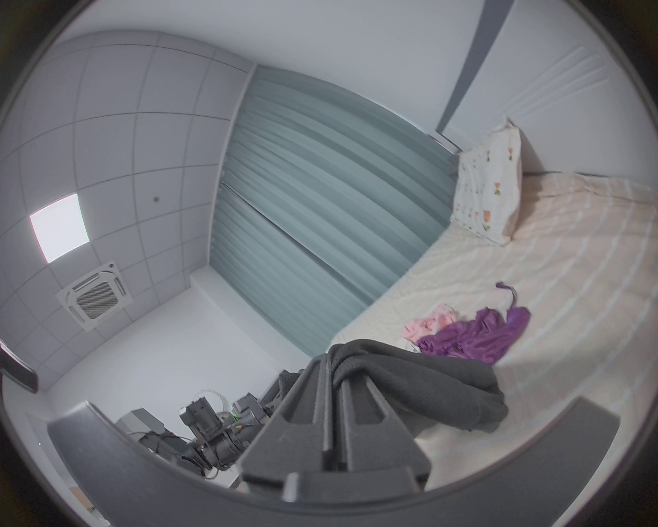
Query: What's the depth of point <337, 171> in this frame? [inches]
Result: Estimated at 59.9 inches.
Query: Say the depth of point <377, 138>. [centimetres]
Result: 127.3 centimetres from the camera.
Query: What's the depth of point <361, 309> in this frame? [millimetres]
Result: Close to 1994 millimetres.
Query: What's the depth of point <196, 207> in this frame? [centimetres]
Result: Roughly 212.0 centimetres.
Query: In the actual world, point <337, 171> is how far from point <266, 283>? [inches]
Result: The distance is about 73.2 inches.
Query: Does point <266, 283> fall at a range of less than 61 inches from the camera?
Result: No.
